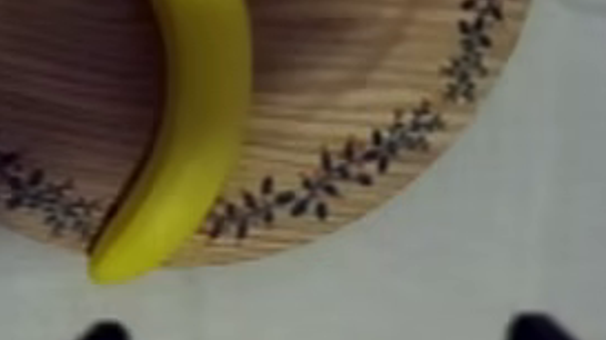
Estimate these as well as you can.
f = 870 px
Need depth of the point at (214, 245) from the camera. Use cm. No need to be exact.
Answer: 34cm.
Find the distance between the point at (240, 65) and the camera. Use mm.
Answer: 304mm.
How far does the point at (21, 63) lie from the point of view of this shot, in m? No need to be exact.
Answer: 0.31m.
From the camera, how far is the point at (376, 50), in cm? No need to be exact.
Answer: 35cm.
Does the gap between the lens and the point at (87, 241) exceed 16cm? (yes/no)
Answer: Yes.
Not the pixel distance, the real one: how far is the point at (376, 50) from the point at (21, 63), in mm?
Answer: 142mm.
